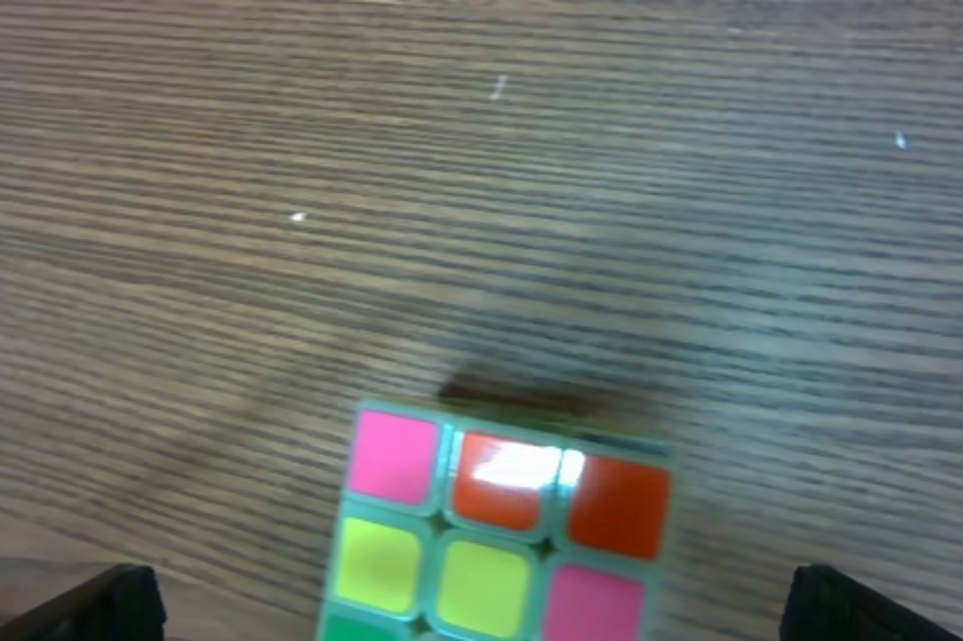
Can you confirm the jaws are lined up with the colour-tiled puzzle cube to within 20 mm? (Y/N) Y
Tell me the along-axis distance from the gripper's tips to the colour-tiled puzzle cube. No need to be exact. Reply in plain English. Along the gripper's pointing direction, the colour-tiled puzzle cube lies ahead of the fingertips by 16 mm.
